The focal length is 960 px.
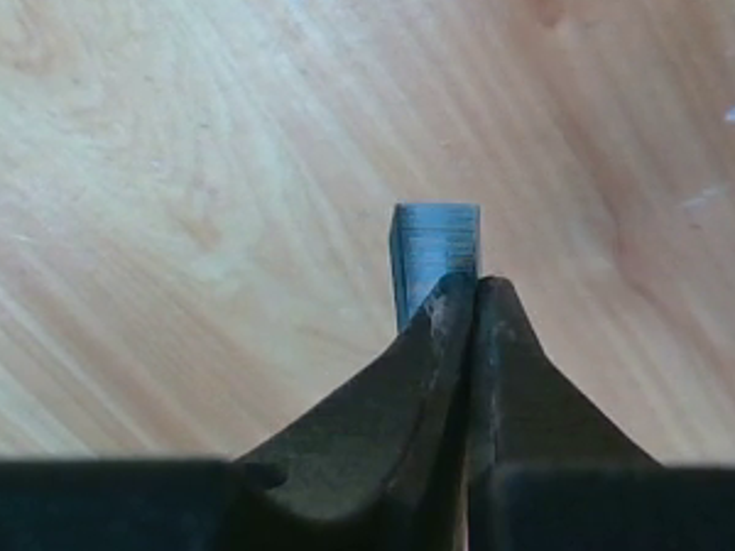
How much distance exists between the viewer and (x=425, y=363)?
10.7cm

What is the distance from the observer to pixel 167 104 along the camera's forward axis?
0.646ft

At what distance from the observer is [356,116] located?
7.47 inches

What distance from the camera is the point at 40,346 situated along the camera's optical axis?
24.2 centimetres

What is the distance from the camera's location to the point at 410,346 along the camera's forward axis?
0.371 ft

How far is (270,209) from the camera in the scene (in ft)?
0.68

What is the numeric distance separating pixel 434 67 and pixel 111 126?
69mm

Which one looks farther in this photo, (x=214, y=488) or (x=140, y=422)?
(x=140, y=422)

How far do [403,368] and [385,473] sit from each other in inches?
1.13

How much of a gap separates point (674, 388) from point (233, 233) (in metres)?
0.10

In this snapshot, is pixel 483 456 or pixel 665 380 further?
pixel 665 380

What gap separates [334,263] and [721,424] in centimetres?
9.7

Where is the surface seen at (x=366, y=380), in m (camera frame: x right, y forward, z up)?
(0.000, 0.102, -0.011)

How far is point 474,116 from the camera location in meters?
0.18

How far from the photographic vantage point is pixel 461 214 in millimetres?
145

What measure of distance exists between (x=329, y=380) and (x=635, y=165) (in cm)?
9.1

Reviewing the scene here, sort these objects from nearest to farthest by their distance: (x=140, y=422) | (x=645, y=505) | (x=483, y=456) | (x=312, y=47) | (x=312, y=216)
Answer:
(x=645, y=505), (x=483, y=456), (x=312, y=47), (x=312, y=216), (x=140, y=422)

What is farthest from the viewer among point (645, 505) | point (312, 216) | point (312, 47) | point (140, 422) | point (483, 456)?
point (140, 422)

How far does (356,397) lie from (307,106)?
10.4cm

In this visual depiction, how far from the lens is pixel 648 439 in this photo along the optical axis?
0.22 meters

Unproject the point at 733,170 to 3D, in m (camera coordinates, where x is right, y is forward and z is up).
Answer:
(0.072, 0.179, 0.020)

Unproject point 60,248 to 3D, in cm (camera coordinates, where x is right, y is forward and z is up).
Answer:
(-6.7, 22.4, 0.7)

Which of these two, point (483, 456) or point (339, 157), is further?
point (339, 157)
